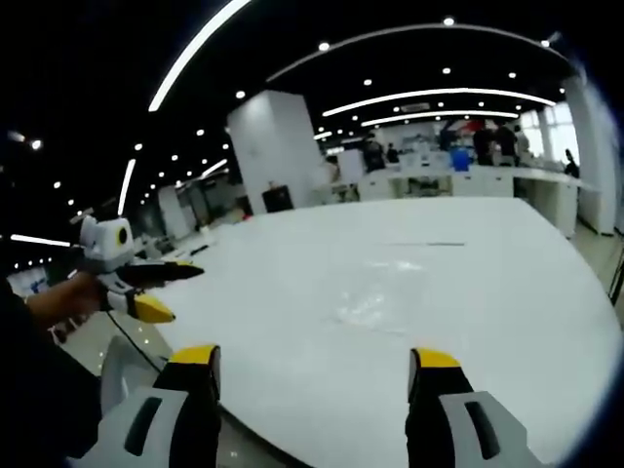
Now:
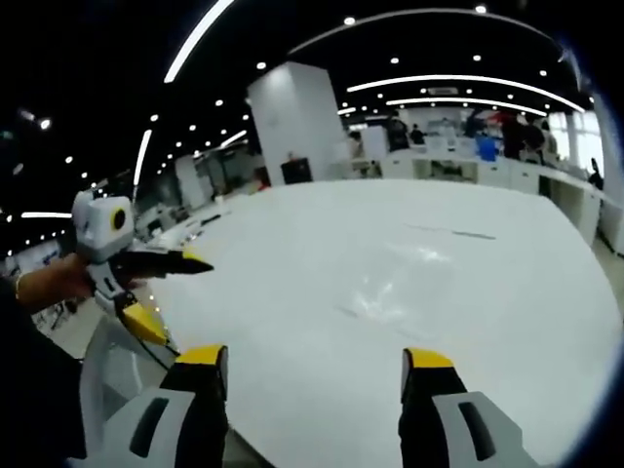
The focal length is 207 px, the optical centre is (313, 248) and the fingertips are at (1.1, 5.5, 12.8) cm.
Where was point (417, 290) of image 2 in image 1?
[398, 297]
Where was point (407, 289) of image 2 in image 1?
[388, 298]
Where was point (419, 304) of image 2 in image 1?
[400, 309]
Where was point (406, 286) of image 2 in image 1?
[387, 295]
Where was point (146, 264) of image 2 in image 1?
[146, 277]
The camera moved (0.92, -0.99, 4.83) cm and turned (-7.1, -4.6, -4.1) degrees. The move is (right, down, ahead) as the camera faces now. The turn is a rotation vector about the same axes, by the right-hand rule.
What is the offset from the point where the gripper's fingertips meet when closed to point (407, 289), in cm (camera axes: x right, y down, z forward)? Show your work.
In image 1: (388, 298)
Lens distortion: small
Corrected for the turn = (388, 298) rotated by (7.1, 4.6, 4.1) degrees = (402, 278)
Disparity in y = 278 - 289 = -11 px
Pixels from centre = 278 - 248 = 30 px
Depth = (focal length · move down - pixels from centre · move ahead) / disparity = (207 · (-0.99) - 30 · 4.83) / (-11) = (-204.93 - 144.9) / (-11) = -349.83 / (-11) = 31.8 cm
Right of the camera ≈ 15.8 cm
Down from the camera ≈ 6.9 cm
Offset = (right, down, depth) - fingertips = (15.8, 6.9, 31.8) - (1.1, 5.5, 12.8) = (14.7, 1.4, 19.0) cm
Would closing now pinch that exact spot? no
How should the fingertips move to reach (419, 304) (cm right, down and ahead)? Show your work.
In image 1: (400, 309)
Lens distortion: noticeable, but triangulation still works here
Corrected for the turn = (400, 309) rotated by (7.1, 4.6, 4.1) degrees = (413, 290)
Disparity in y = 290 - 304 = -14 px
Pixels from centre = 290 - 248 = 42 px
Depth = (focal length · move down - pixels from centre · move ahead) / disparity = (207 · (-0.99) - 42 · 4.83) / (-14) = (-204.93 - 202.86) / (-14) = -407.79 / (-14) = 29.1 cm
Right of the camera ≈ 17.0 cm
Down from the camera ≈ 9.1 cm
Offset = (right, down, depth) - fingertips = (17.0, 9.1, 29.1) - (1.1, 5.5, 12.8) = (15.9, 3.6, 16.3) cm
Would closing now pinch that exact spot? no
